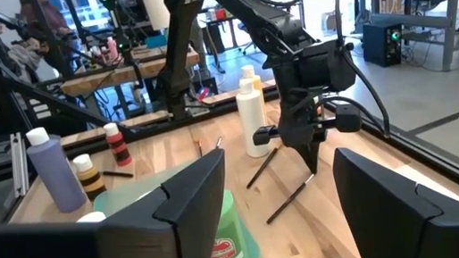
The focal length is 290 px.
1. Want the purple bottle at [46, 154] farther from the image centre? Push it from which side, left or right?
Right.
2. Facing the lens head-on, would the small white cap at [38, 137] be off to your right or left?
Right.
3. If you counted objects on each side of the photo's vertical midline, which side's count, right or left, would leave out the purple bottle at [46, 154]?
Right.
